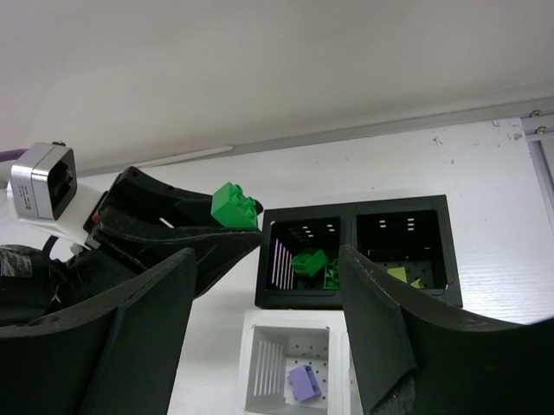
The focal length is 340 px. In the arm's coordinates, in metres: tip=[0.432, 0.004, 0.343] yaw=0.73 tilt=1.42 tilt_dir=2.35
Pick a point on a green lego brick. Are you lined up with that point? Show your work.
Green lego brick: at (234, 209)
Going straight down, the gripper lands at: (363, 354)
Error right in the picture: about -0.057 m
Error up in the picture: about 0.077 m
Picture right, in the arm's axes = (cos(yaw), sin(yaw)) = (cos(0.73), sin(0.73)) = (0.745, 0.667)
Picture up, in the arm's axes = (-sin(yaw), cos(yaw)) = (-0.667, 0.745)
Move = error right * picture right + error up * picture up = -0.057 * (0.745, 0.667) + 0.077 * (-0.667, 0.745) = (-0.094, 0.019) m
New position = tip + move = (0.432, 0.004) + (-0.094, 0.019) = (0.338, 0.023) m
Length of the move = sqrt((-0.094)^2 + 0.019^2) = 0.096 m
Lined up (within 0.02 m)? 0.096 >= 0.02, so no
